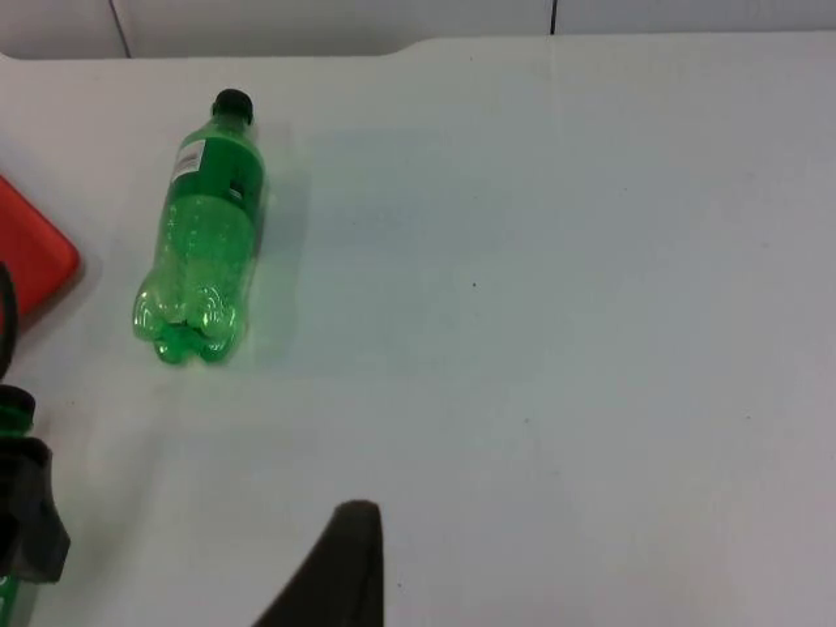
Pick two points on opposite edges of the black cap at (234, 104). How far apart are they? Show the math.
True size ≈ 2.8 cm
Endpoints: (215, 99), (252, 109)
Size in pixels = √((252 - 215)² + (109 - 99)²) = 38 px
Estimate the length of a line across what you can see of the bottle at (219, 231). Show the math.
True size ≈ 5.9 cm
Endpoints: (162, 215), (255, 242)
Size in pixels = √((255 - 162)² + (242 - 215)²) = 97 px
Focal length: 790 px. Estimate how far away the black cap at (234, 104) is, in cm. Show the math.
Depth = focal length × true size / size in pixels = 790 × 2.8 / 38 = 58.2 cm
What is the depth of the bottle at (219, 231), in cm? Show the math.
Depth = focal length × true size / size in pixels = 790 × 5.9 / 97 = 48.1 cm
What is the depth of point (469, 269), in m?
0.538
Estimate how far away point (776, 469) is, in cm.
43.4
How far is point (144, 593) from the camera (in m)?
0.403
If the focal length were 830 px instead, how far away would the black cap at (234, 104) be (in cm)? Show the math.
Depth = focal length × true size / size in pixels = 830 × 2.8 / 38 = 61.2 cm
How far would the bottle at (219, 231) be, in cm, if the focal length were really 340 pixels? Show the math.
Depth = focal length × true size / size in pixels = 340 × 5.9 / 97 = 20.7 cm
